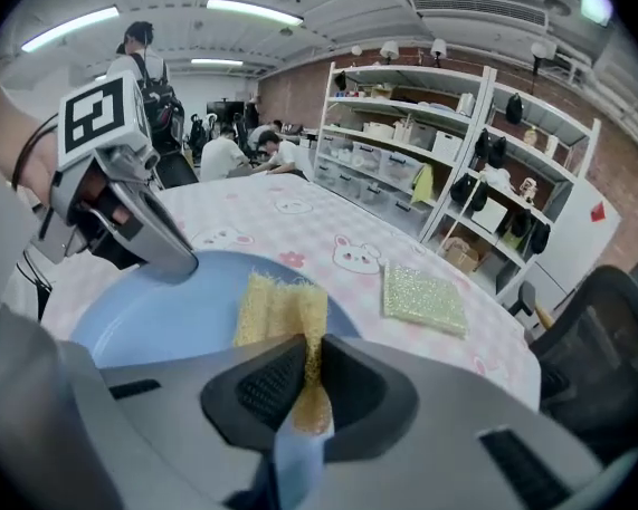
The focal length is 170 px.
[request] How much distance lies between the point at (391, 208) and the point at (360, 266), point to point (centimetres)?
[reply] 174.4 cm
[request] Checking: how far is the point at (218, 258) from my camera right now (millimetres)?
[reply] 155 mm
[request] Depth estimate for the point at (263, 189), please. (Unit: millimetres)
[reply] 400 mm
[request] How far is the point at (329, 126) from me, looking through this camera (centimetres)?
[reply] 202.1 cm
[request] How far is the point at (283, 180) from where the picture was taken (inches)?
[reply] 18.7 in
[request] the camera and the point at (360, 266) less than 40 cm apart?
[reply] yes
